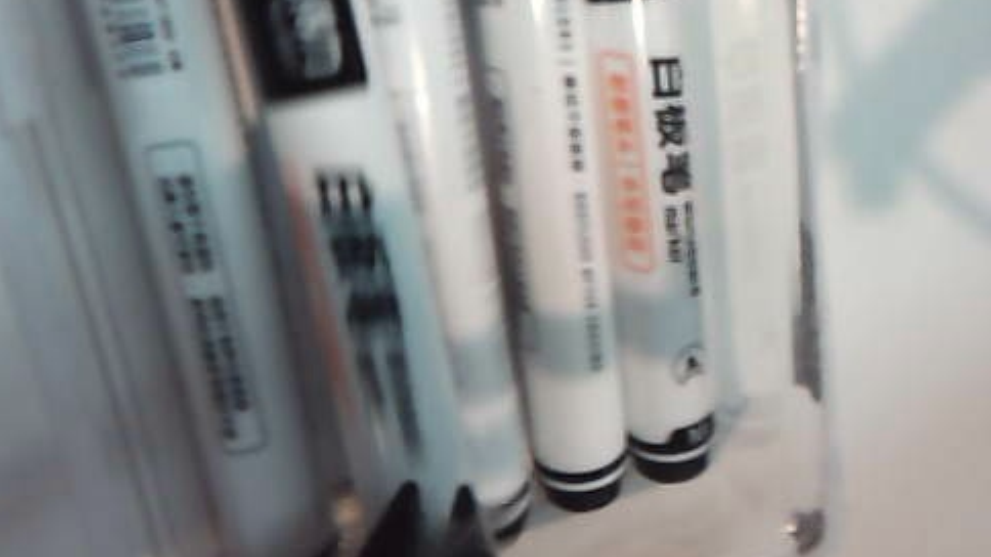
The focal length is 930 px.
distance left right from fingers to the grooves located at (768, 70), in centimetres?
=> Right: 5.1 centimetres.
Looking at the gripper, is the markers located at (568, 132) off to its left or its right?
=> Right.
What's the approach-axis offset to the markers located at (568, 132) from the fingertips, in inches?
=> 2.0 inches.
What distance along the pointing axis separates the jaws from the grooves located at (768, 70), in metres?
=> 0.080 metres.
